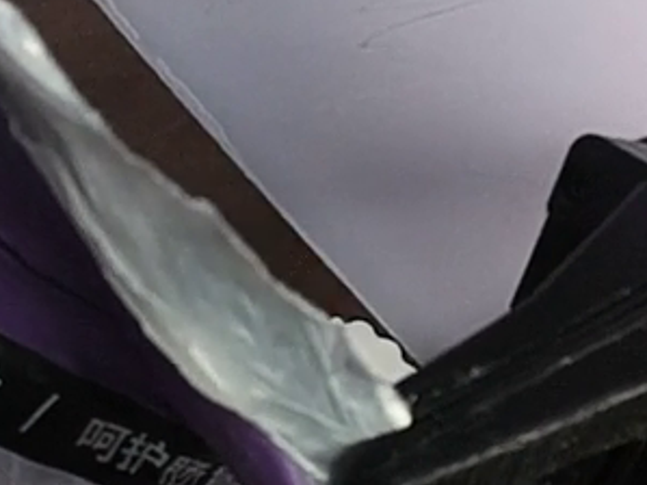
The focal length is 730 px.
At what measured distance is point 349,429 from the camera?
0.075m

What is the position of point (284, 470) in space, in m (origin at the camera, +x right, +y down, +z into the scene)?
(-0.004, 0.022, 0.069)

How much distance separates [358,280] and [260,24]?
0.275m

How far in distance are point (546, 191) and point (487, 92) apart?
0.108 meters

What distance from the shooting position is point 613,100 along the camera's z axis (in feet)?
1.979

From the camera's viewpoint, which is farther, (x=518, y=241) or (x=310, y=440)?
(x=518, y=241)

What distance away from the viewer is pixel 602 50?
23.27 inches

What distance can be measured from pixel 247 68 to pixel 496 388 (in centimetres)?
65.9

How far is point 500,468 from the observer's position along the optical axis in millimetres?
77

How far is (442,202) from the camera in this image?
69.0cm

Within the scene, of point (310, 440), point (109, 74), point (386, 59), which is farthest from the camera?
point (386, 59)

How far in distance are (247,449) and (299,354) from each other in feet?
0.035

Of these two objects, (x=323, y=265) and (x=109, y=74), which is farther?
(x=323, y=265)

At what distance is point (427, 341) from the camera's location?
751 mm

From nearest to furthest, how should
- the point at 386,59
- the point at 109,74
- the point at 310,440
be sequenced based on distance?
1. the point at 310,440
2. the point at 109,74
3. the point at 386,59

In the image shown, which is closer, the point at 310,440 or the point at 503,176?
the point at 310,440

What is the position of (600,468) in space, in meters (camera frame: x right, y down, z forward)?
(0.045, 0.038, 0.110)

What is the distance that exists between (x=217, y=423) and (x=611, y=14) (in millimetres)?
612

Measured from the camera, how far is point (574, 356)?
84 millimetres

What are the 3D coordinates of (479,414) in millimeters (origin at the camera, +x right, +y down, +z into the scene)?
(17, 19, 78)

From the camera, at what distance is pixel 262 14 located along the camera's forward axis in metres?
0.682

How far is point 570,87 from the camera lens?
0.612 meters
